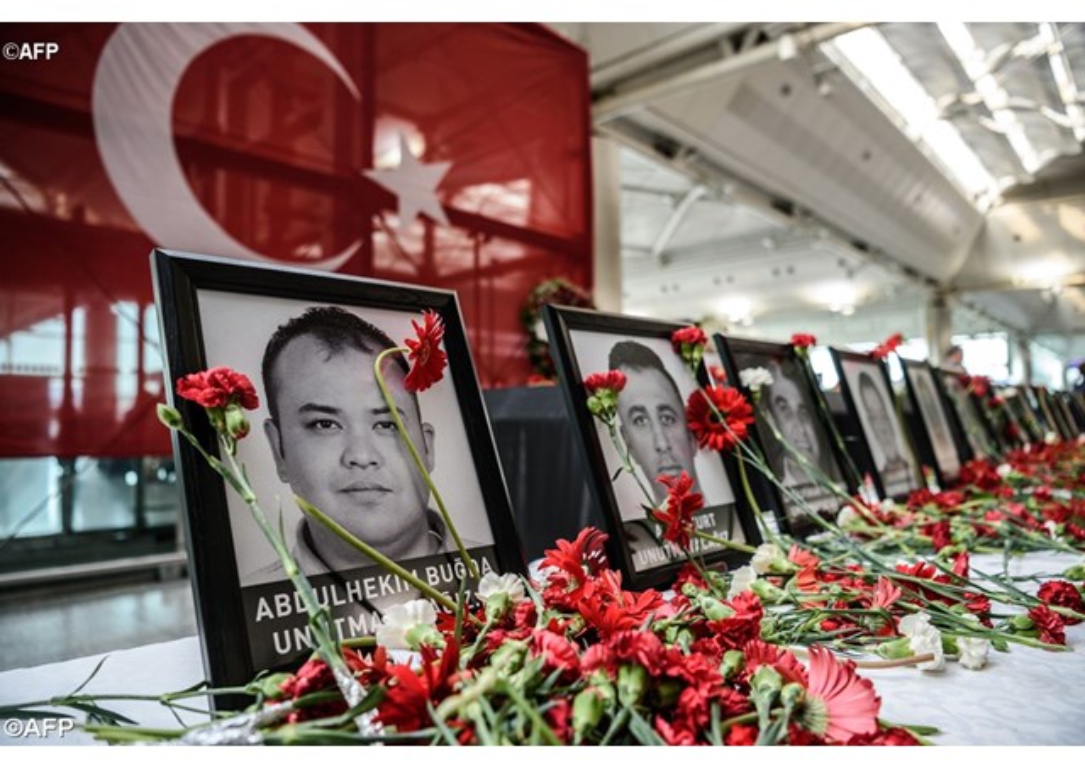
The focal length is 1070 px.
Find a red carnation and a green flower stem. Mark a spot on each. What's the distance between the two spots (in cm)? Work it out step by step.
Red carnation: pixel (426, 353), depth: about 81.4 cm
Green flower stem: pixel (419, 458), depth: about 84.2 cm
Gap in the image plane: about 8.2 cm
Depth gap = 84.2 - 81.4 = 2.8 cm
Distance = sqrt(gap in the image plane^2 + depth gap^2) = sqrt(8.2^2 + 2.8^2) = 8.7 cm
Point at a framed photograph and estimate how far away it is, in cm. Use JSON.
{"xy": [324, 453], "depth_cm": 80.1}
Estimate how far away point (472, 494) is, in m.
0.91
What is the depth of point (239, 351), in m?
0.79
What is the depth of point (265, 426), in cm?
77.9
